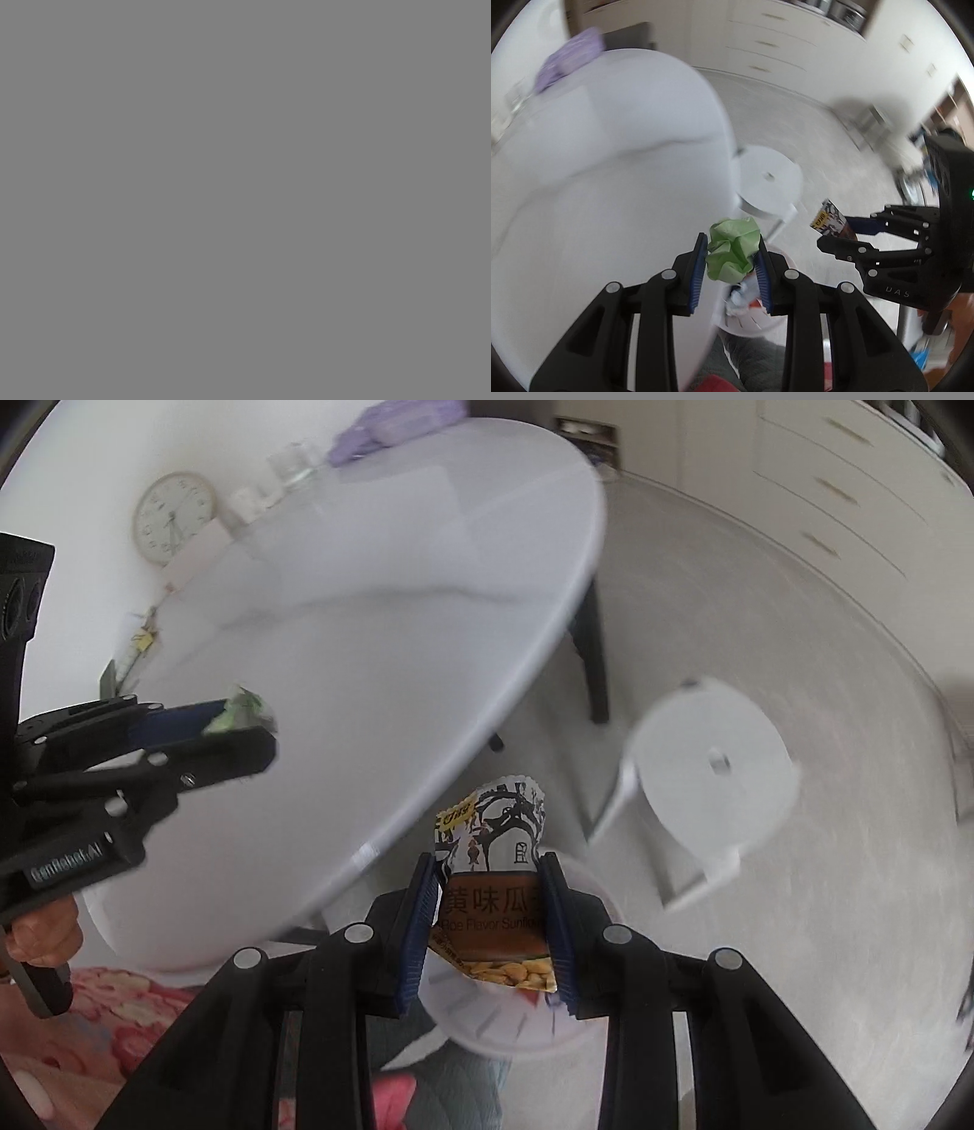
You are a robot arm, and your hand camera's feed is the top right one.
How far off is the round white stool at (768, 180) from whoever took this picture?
64.9 cm
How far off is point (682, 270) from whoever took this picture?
8.2 cm
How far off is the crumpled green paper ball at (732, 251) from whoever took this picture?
10.5 cm
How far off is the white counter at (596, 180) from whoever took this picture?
23.2 cm
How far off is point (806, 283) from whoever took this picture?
6.8 cm
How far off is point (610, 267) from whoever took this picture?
18.8 cm
